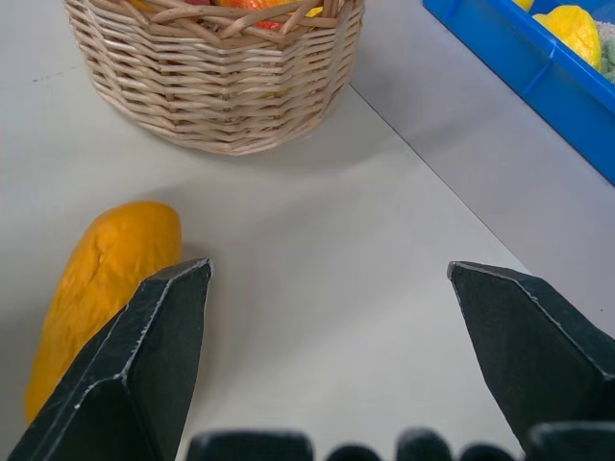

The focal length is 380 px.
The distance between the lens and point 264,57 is 193 millimeters.
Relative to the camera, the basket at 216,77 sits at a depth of 199 millimeters.
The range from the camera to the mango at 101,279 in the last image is 156 millimeters.
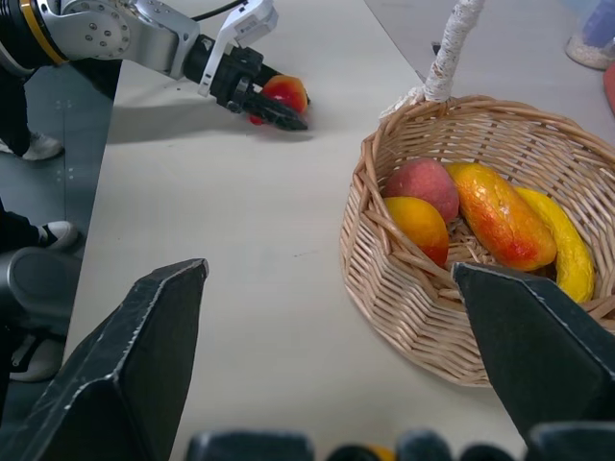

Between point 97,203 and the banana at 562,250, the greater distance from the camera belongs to point 97,203.
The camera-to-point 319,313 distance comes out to 286 millimeters.
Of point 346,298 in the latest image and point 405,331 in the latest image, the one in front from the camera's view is point 405,331 in the latest image.
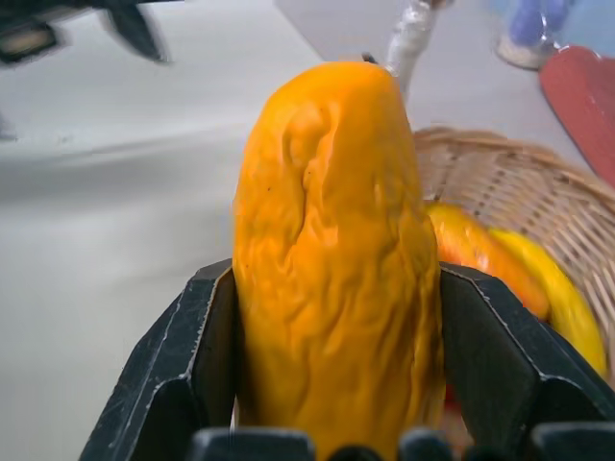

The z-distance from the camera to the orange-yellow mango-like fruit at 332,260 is 73 millimeters.
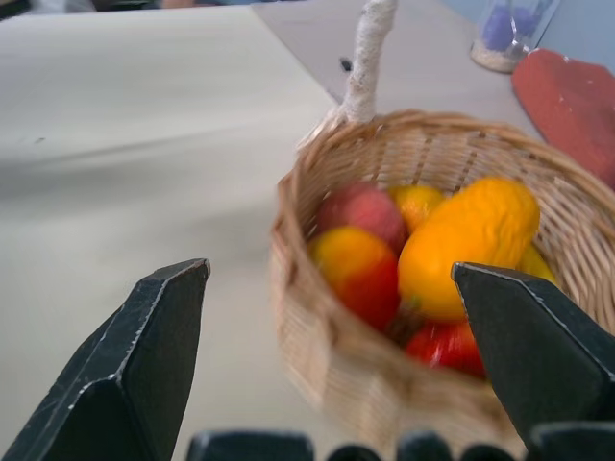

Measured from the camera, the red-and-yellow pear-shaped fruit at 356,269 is 198 millimeters away.
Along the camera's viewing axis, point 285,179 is 203 millimeters out.
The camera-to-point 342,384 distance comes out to 171 millimeters.
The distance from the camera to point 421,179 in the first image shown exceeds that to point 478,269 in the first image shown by 208 millimeters.
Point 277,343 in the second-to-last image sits 74 millimeters from the camera.
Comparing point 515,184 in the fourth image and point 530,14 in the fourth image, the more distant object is point 530,14 in the fourth image.
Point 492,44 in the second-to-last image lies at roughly 602 millimeters from the camera.
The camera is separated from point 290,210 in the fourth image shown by 180 millimeters.
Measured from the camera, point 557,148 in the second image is 293 millimeters away.
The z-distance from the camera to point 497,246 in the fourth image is 190 millimeters.
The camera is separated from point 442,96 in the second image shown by 280 millimeters.
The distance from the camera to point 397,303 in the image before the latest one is 75 millimeters.
